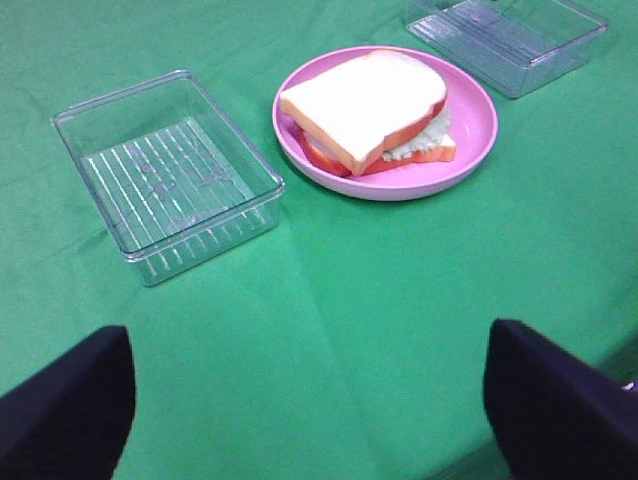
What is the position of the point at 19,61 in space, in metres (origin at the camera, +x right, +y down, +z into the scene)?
(-0.339, -0.202, 0.611)

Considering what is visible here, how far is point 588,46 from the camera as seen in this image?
1.927 ft

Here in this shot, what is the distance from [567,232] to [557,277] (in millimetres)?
50

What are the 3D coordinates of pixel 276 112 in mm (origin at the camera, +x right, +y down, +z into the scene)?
(-40, -121, 516)

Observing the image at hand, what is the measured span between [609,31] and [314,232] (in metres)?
0.473

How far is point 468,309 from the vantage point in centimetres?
41.9

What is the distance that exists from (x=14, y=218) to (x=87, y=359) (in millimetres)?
431

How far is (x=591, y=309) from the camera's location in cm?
42.2

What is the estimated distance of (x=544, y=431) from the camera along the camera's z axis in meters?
0.098

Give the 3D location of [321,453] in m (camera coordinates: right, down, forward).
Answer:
(0.001, 0.134, 0.352)

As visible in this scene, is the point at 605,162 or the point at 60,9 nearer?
the point at 605,162

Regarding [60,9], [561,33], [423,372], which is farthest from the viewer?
[60,9]

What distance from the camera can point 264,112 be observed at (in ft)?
1.839

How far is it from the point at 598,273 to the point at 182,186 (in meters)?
0.356

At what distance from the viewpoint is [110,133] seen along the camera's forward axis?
1.698 ft

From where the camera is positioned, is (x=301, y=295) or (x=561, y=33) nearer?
(x=301, y=295)

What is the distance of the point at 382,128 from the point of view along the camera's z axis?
470 mm

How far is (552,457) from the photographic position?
0.096 m

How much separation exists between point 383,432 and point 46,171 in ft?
1.235

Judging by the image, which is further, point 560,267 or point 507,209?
point 507,209

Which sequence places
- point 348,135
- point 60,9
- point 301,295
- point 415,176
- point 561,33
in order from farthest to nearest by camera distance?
point 60,9
point 561,33
point 415,176
point 348,135
point 301,295

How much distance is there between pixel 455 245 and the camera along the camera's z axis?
45.7 centimetres

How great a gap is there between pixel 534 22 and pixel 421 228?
0.354 meters
